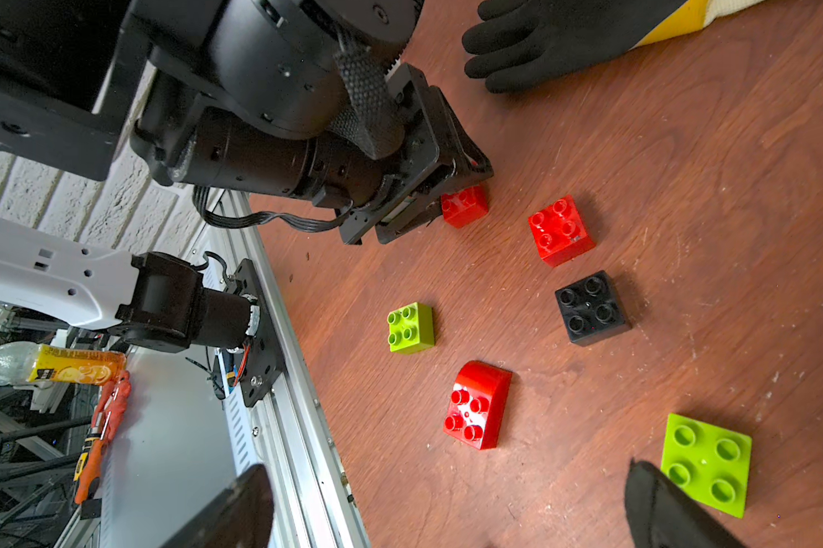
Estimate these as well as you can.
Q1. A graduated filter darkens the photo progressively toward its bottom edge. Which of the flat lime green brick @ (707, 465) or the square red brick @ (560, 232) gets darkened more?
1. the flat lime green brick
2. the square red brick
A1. 1. the flat lime green brick

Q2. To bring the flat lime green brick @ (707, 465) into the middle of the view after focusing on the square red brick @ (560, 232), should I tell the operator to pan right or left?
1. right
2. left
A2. 1. right

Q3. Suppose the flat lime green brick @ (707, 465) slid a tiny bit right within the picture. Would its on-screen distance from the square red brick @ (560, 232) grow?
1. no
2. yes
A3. 2. yes

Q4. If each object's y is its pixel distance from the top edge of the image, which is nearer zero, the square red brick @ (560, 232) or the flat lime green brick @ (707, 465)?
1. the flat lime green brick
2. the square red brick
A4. 2. the square red brick

